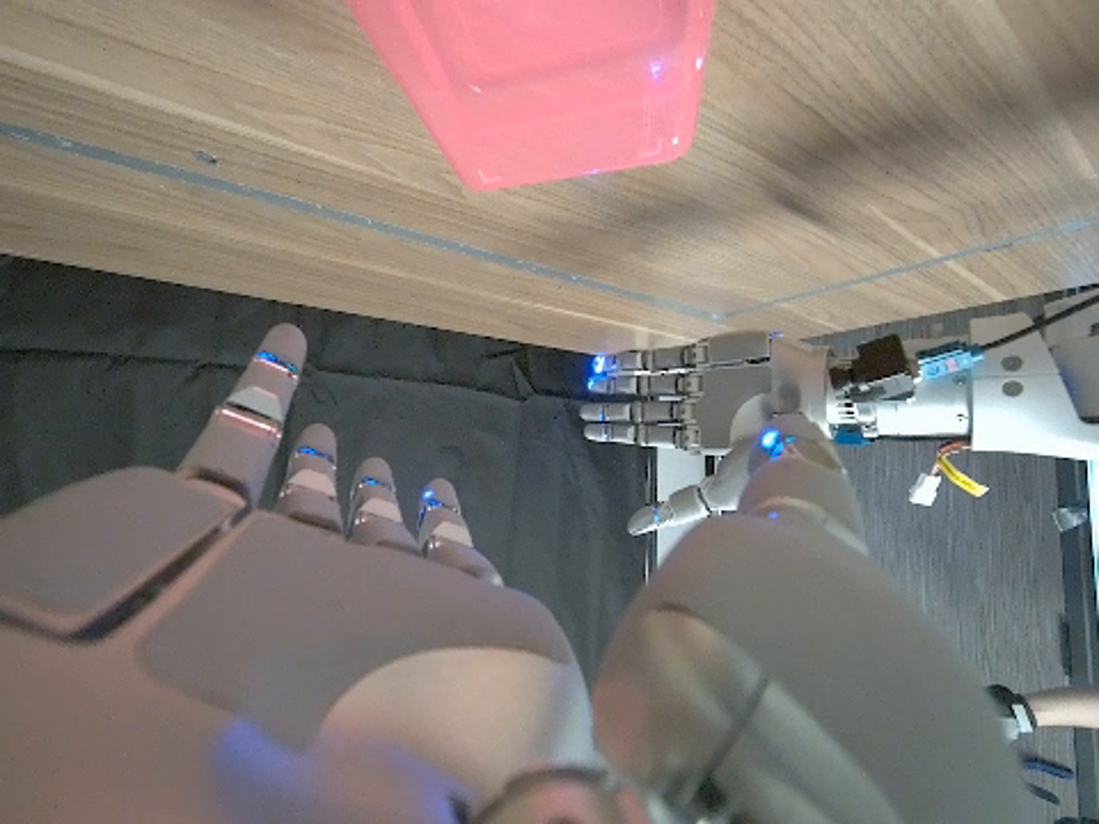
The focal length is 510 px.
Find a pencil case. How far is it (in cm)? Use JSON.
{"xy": [539, 85], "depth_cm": 26.8}
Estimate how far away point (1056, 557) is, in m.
1.406
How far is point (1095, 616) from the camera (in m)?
1.336
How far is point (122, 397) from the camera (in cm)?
62.4
